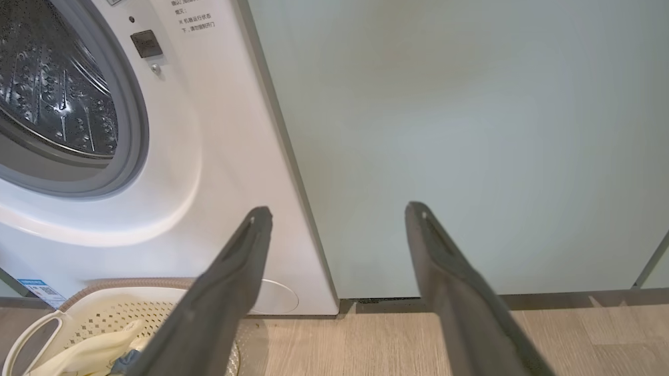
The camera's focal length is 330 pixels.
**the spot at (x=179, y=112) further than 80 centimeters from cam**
No

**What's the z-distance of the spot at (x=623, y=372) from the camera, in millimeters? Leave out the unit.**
444

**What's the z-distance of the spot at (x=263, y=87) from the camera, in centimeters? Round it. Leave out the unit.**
29

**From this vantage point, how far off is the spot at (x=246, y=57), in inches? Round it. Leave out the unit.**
11

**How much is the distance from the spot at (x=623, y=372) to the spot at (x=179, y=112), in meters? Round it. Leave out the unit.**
0.67

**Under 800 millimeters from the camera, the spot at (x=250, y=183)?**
Yes

